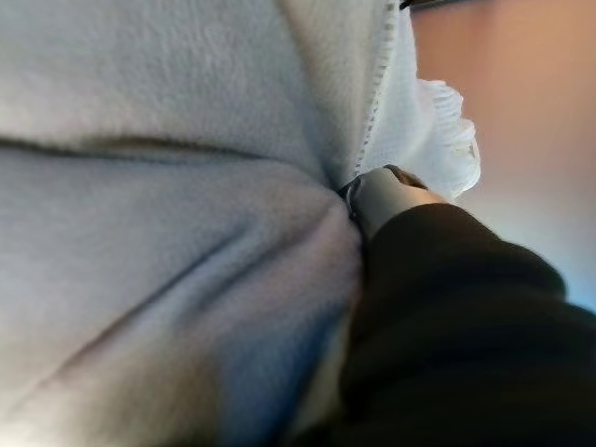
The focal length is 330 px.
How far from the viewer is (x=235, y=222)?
0.06m

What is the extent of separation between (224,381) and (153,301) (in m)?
0.02

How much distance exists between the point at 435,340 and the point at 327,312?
0.02 meters

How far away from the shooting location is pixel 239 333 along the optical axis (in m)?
0.06

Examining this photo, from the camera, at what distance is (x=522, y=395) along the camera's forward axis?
44 mm

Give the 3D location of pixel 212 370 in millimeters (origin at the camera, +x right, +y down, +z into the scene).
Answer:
(-15, 26, 58)

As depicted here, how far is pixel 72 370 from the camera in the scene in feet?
0.17

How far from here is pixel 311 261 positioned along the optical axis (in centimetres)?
6.8

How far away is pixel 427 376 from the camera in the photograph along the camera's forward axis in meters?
0.05

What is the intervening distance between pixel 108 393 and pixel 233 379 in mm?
20

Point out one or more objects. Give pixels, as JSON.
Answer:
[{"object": "cloth", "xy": [143, 175]}]

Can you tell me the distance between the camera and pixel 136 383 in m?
0.05

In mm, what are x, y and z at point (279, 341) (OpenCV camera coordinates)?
(-4, 22, 62)

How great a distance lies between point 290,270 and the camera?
66mm
